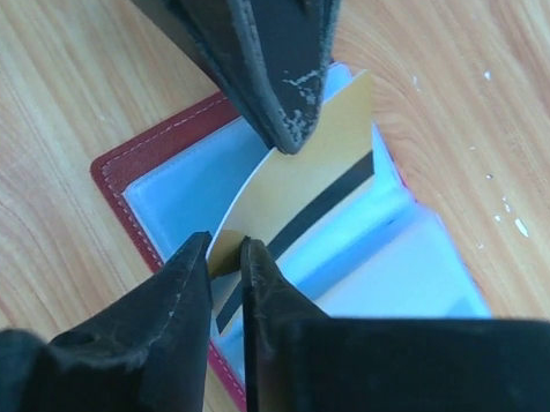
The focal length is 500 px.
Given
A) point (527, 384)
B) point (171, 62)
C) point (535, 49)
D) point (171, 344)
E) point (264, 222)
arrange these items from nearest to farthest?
point (527, 384) < point (171, 344) < point (264, 222) < point (171, 62) < point (535, 49)

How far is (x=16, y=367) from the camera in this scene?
0.03 metres

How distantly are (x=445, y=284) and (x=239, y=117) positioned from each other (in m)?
0.10

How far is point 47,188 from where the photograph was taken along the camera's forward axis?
15.7 centimetres

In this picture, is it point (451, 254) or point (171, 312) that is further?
point (451, 254)

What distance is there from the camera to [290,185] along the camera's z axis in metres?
0.15

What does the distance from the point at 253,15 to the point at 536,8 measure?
0.20 meters

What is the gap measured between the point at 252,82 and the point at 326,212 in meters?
0.07

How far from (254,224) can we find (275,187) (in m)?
0.01

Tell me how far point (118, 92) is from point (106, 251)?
0.180 feet

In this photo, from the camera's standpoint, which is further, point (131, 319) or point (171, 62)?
point (171, 62)

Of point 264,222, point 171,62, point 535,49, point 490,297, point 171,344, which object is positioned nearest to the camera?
point 171,344

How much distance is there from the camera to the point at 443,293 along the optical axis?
191mm

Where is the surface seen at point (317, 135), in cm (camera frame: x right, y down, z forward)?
(1.2, -2.0, 14.4)

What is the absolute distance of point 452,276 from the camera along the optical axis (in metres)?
0.19

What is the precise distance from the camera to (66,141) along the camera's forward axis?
16.1 cm

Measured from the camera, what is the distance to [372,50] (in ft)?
0.68

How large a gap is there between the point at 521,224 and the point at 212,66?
0.553ft

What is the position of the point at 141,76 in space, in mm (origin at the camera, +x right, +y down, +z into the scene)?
(-48, -46, 172)

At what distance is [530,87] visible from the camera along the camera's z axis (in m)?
0.24

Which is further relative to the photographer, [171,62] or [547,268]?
[547,268]

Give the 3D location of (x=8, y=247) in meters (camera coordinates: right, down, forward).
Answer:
(-0.084, 0.013, 0.151)

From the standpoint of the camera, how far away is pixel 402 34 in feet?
0.70
